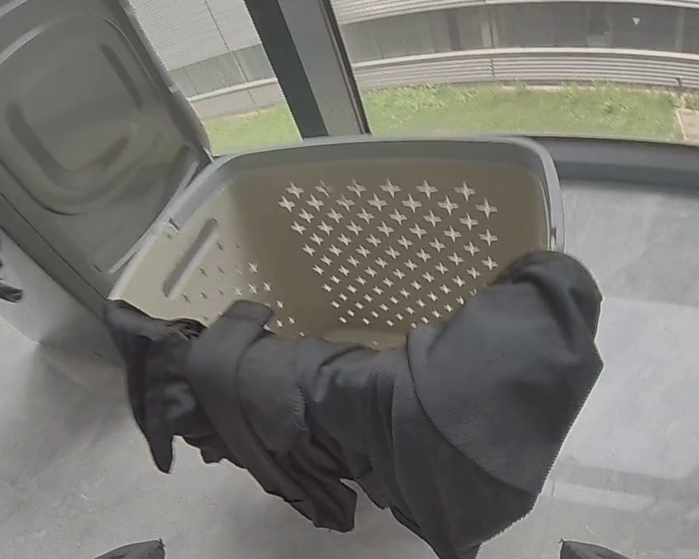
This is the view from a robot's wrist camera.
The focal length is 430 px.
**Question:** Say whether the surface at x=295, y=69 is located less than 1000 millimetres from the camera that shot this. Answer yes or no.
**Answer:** yes

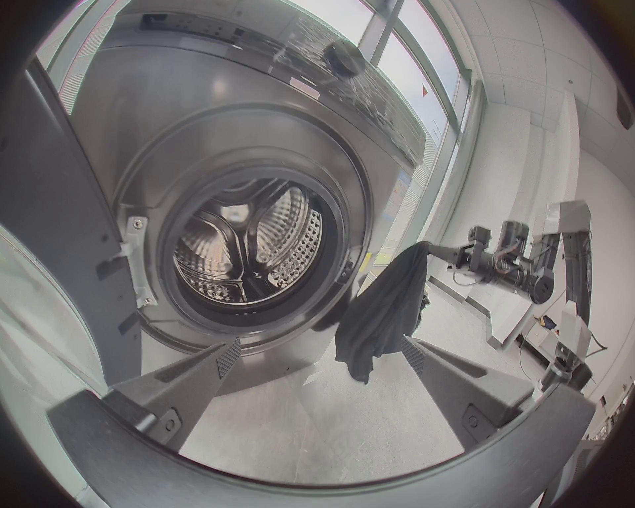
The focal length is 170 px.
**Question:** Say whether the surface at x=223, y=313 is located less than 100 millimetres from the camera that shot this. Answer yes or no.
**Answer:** no

